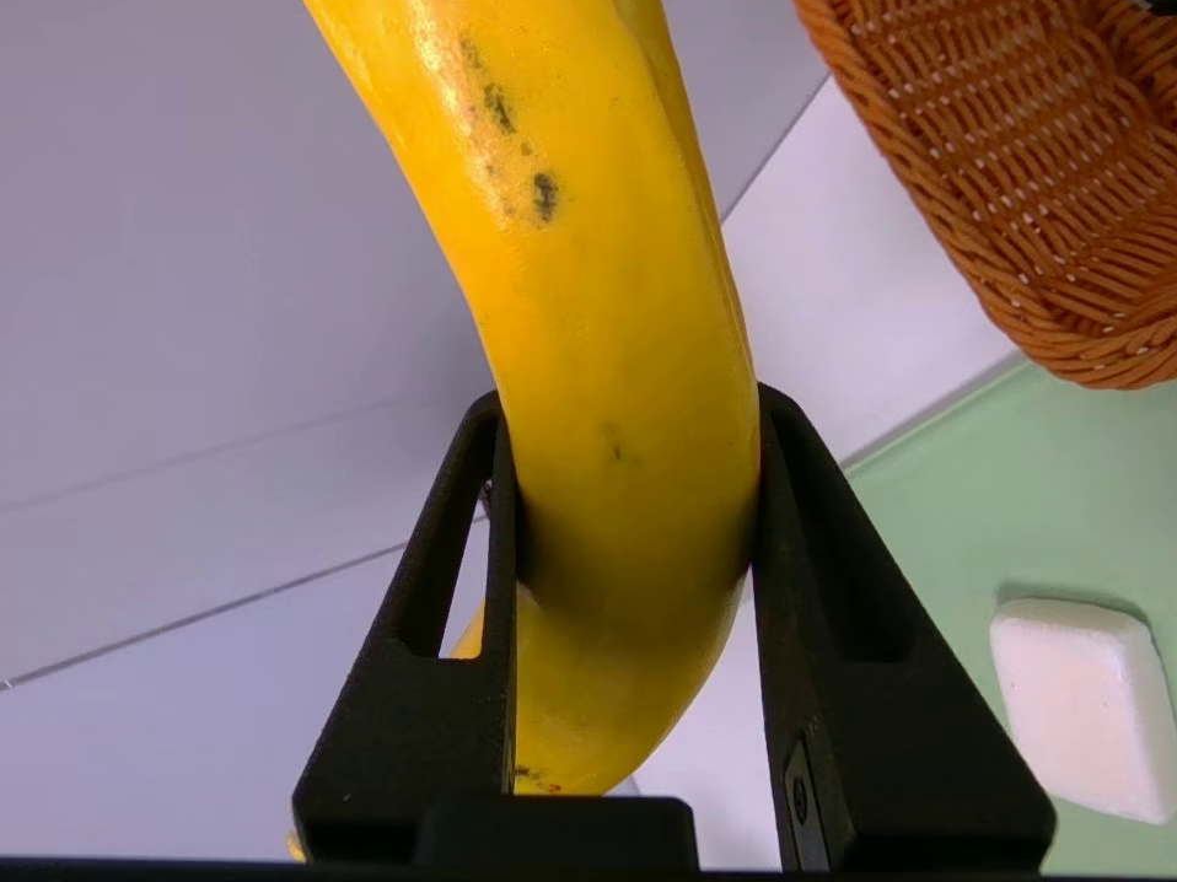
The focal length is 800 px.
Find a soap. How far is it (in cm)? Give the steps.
Pixel: (1081, 677)
Edge pixels: (1063, 601), (1113, 814)
Size in the image = sqrt((1113 - 1063)^2 + (814 - 601)^2) = 219 px
Actual size ≈ 8.9 cm
Distance from the camera = focal length * actual size / size in the image = 800 * 8.9 / 219 = 32.5 cm
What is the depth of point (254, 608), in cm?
81.1
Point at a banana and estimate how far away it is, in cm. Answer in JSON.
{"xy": [525, 91], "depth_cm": 7.4}
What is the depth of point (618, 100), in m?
0.076
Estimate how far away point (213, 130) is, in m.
0.285
